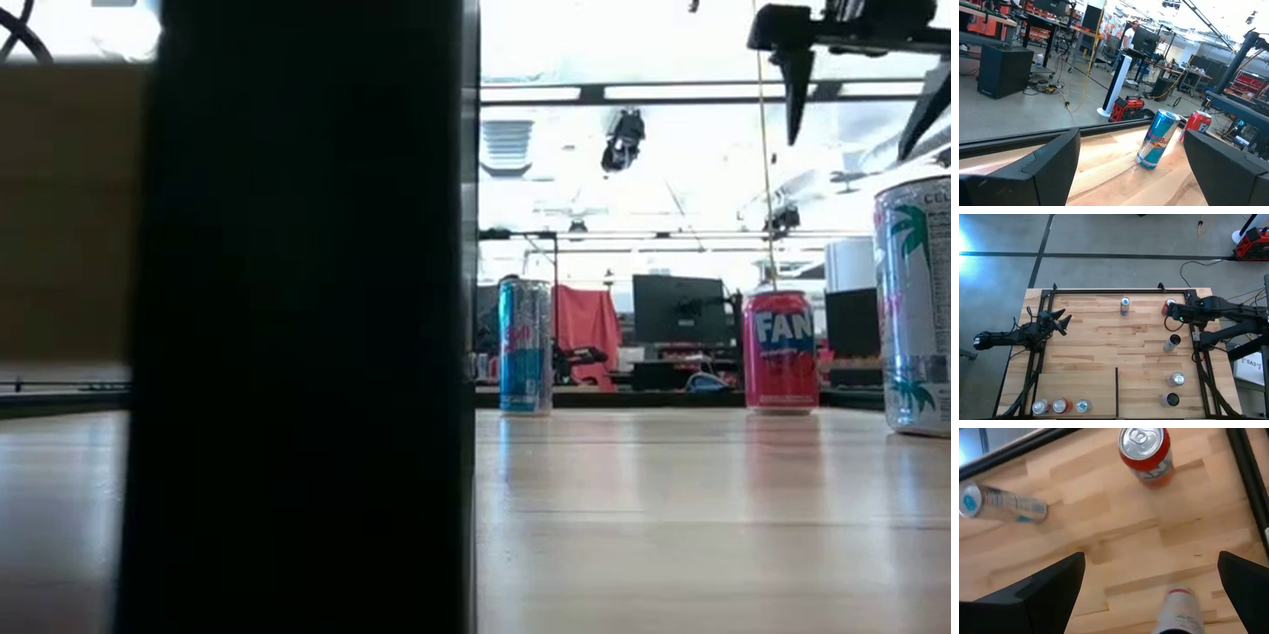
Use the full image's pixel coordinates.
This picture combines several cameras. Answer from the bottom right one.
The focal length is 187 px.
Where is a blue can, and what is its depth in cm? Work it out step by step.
Pixel: (1001, 502)
Opposite edges: (999, 519), (1002, 489)
Span in the image = sqrt((1002 - 999)^2 + (519 - 489)^2) = 30 px
Real span: about 4.8 cm
Distance from the camera = focal length * real span / span in the image = 187 * 4.8 / 30 = 29.9 cm
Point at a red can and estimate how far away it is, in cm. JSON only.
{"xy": [1147, 453], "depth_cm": 22.0}
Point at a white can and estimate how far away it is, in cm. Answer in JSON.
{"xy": [1178, 611], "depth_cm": 20.7}
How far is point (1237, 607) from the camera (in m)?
0.089
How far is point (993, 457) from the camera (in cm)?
41.0
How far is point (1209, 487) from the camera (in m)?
0.320
